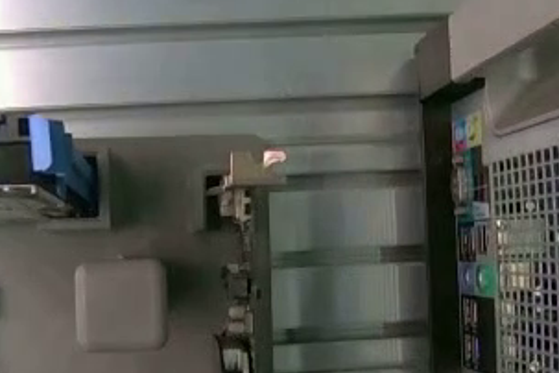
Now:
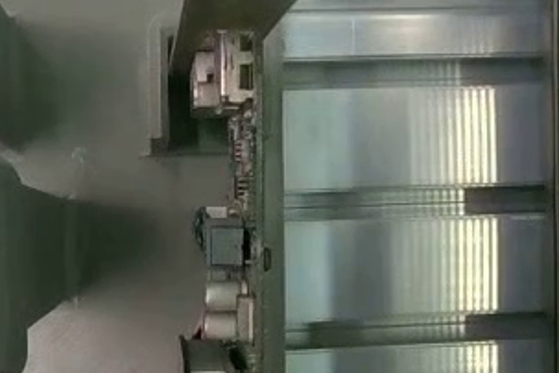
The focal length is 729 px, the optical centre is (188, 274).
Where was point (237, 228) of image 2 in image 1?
[244, 278]
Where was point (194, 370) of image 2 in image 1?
[224, 347]
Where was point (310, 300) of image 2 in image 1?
[287, 315]
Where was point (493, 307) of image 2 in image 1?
[397, 317]
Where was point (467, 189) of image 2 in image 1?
[380, 247]
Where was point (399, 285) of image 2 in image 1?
[340, 305]
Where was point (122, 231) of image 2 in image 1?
[177, 276]
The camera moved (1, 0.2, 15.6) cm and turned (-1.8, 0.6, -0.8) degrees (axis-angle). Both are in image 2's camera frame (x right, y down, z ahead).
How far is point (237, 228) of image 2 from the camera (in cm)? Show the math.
Same point in image 1: (244, 278)
Lens distortion: small
Corrected for the turn = (244, 278) rotated by (1.8, -0.6, 0.8) degrees = (236, 256)
Shift in y = 256 - 228 = 28 px
Pixels from centre = 256 - 274 = -18 px
Depth = (focal length * move down - pixels from centre * move ahead) / shift = (729 * 0.2 - (-18) * 15.6) / 28 = (145.8 - (-280.8)) / 28 = 426.6 / 28 = 15.2 cm
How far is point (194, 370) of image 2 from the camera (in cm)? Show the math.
Same point in image 1: (224, 347)
Lens distortion: small
Corrected for the turn = (224, 347) rotated by (1.8, -0.6, 0.8) degrees = (215, 324)
Shift in y = 324 - 370 = -46 px
Pixels from centre = 324 - 274 = 50 px
Depth = (focal length * move down - pixels from centre * move ahead) / shift = (729 * 0.2 - 50 * 15.6) / (-46) = (145.8 - 780) / (-46) = -634.2 / (-46) = 13.8 cm
